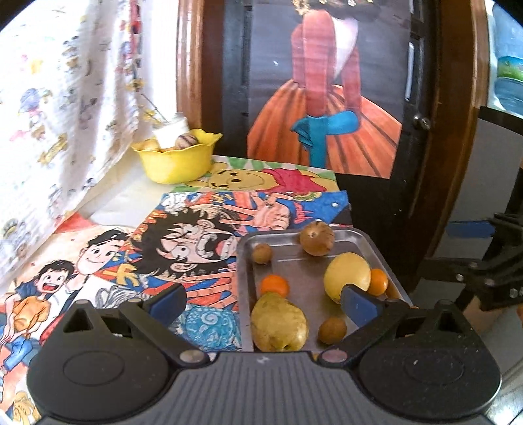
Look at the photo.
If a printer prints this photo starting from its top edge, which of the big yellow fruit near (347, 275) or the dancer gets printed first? the dancer
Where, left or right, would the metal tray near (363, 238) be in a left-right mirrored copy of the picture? left
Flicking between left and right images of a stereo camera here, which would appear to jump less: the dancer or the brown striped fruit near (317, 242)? the dancer
